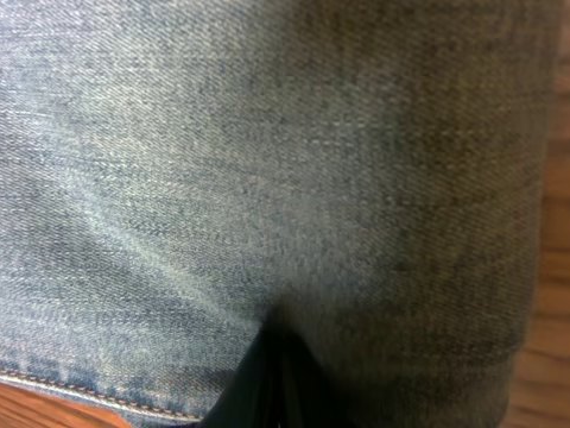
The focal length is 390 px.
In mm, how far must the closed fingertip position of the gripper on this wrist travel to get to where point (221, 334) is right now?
22

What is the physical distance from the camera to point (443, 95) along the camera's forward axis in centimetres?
7.5

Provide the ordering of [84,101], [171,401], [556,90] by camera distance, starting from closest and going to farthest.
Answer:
[556,90]
[84,101]
[171,401]

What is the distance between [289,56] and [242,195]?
33 millimetres

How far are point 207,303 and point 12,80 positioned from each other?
0.083 metres

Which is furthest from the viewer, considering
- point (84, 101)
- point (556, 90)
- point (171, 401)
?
point (171, 401)

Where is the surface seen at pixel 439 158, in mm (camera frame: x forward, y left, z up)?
(78, -31, 11)

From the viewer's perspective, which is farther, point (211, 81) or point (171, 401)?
point (171, 401)

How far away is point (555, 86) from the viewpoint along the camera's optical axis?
0.241 ft

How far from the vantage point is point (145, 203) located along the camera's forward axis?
10.3cm

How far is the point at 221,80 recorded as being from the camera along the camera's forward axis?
0.278 ft

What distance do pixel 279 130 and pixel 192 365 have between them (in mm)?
76

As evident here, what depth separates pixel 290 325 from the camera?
0.100 metres

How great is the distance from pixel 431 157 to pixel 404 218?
0.014m

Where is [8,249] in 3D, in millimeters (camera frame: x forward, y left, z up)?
(124, 91, -12)

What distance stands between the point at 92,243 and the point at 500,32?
0.115m

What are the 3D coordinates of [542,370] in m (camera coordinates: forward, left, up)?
(0.090, -0.060, -0.036)

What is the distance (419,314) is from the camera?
8.8 cm

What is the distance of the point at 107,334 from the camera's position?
0.403 ft

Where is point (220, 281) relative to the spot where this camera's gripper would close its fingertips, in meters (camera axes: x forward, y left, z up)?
(0.009, 0.016, 0.016)

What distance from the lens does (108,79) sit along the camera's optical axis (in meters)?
0.094

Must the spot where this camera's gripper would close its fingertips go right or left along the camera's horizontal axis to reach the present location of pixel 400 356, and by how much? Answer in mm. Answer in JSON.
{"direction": "right", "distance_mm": 29}

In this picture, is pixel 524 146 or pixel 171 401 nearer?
pixel 524 146

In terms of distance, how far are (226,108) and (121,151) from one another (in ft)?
0.109

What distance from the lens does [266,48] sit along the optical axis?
0.080 meters

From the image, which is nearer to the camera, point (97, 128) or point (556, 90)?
point (556, 90)

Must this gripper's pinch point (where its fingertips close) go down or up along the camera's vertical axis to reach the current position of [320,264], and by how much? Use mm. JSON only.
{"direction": "up", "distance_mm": 23}
